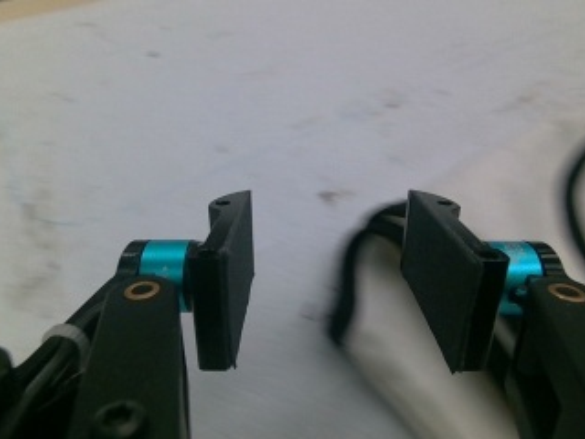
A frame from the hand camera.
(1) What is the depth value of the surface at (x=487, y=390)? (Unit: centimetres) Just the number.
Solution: 12.1
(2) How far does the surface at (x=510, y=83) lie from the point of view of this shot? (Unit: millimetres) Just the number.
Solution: 236
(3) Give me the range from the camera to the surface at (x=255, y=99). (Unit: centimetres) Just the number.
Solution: 22.0
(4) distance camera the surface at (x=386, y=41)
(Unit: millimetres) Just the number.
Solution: 264
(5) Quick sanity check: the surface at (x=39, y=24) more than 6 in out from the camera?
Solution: yes
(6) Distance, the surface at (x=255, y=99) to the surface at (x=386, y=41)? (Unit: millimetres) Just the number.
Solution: 108
